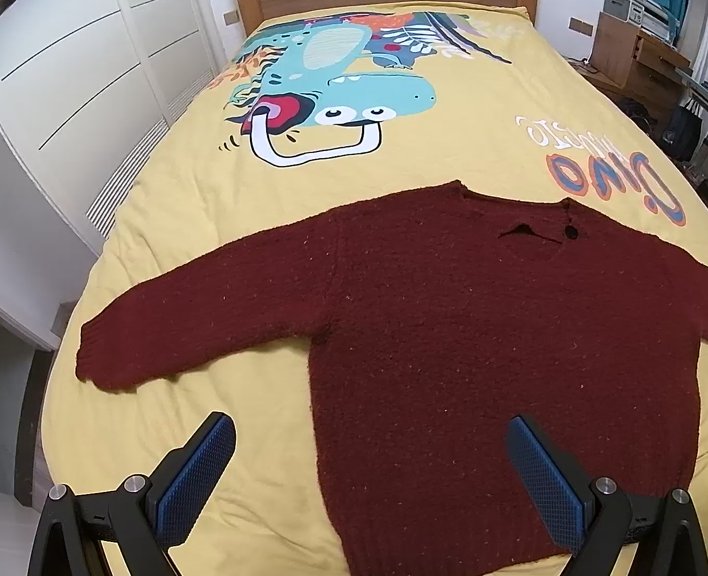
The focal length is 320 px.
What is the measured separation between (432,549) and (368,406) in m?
0.152

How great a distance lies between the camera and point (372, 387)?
0.963ft

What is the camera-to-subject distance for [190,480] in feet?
0.234

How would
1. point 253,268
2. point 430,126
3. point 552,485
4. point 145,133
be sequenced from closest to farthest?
point 552,485 → point 253,268 → point 430,126 → point 145,133

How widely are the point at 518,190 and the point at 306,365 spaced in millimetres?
377

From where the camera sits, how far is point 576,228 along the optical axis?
0.351 meters

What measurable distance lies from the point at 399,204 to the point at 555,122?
1.590 feet

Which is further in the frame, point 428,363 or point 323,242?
point 323,242

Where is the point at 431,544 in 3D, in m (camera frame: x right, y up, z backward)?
(0.066, -0.224, -0.211)

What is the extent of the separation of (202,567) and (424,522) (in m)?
0.237

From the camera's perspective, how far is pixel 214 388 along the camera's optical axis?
0.316 meters

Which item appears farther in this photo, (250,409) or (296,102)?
(296,102)

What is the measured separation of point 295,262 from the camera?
0.372 meters

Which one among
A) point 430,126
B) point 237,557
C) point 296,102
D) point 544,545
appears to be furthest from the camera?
point 296,102

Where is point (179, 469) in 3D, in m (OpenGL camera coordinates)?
(-0.050, -0.049, -0.070)

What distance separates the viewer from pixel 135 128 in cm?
91.4

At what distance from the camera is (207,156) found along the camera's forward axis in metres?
0.582

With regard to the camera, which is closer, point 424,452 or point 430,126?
point 424,452

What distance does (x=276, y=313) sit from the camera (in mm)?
334

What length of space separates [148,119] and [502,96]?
49.27 inches

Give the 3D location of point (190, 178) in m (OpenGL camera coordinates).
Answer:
(-0.320, 0.220, -0.550)

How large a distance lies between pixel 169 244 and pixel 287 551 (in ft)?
1.490

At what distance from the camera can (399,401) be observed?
284 millimetres
